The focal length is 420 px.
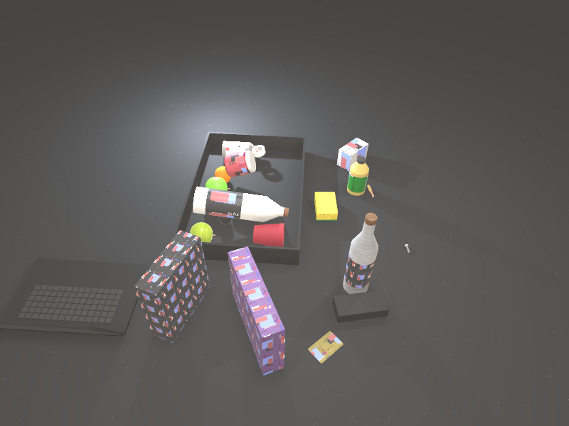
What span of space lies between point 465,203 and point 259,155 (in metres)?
0.79

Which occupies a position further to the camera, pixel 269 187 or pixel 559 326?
pixel 269 187

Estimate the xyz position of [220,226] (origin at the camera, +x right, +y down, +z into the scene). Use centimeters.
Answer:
(-22.2, 4.5, 145.6)

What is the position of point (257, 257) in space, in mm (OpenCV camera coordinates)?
(-86, 140, 1331)

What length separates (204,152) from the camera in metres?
1.65

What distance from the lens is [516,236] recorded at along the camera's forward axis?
4.751 feet

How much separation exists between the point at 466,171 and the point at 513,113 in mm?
560

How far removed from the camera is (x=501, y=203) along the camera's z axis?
1.56m

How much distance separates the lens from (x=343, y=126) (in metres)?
1.91

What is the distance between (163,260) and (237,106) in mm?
1135

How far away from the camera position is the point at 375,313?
119.8 centimetres

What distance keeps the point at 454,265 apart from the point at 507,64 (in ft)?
5.21

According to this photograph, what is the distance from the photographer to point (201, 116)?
1942 mm

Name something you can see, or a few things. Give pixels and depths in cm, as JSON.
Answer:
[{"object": "sponge", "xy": [326, 206], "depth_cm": 147.8}, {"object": "box", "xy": [257, 311], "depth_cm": 100.0}, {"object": "bottle", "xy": [361, 258], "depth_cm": 114.3}]

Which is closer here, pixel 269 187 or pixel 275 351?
pixel 275 351

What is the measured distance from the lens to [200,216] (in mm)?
1488

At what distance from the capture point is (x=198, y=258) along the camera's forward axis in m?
1.14

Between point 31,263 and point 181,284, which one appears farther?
point 31,263
